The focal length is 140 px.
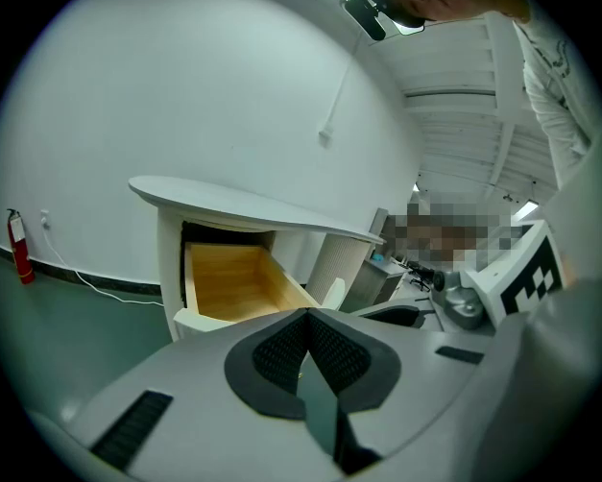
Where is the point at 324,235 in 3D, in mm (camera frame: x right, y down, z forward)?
(194, -44, 1206)

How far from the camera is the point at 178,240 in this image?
10.61 inches

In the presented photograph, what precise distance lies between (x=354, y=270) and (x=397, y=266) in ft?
4.27

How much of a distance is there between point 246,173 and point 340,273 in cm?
79.2

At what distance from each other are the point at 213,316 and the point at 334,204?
110.3 cm

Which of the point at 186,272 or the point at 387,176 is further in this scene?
the point at 387,176

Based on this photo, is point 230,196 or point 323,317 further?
point 230,196

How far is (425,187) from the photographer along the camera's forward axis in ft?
11.21

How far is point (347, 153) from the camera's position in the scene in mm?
1020

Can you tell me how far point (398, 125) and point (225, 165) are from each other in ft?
6.20

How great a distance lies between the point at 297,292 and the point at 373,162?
4.772 ft

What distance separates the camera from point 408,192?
6.039 feet

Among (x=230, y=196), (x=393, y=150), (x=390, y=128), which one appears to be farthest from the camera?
(x=393, y=150)

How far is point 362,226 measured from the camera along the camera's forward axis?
1.48 meters

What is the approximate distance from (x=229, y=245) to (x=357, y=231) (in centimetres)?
52.9

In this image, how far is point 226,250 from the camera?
14.81 inches

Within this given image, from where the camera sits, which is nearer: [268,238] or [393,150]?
[268,238]

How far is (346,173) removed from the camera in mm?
1097

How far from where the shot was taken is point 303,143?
0.83m

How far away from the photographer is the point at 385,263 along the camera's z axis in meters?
1.64

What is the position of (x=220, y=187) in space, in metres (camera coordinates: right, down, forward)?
(-0.375, -0.247, 0.601)

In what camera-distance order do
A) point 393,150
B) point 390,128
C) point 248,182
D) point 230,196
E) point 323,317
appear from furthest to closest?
point 393,150, point 390,128, point 248,182, point 230,196, point 323,317

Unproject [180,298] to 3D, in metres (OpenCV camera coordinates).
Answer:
(-0.321, 0.152, 0.306)
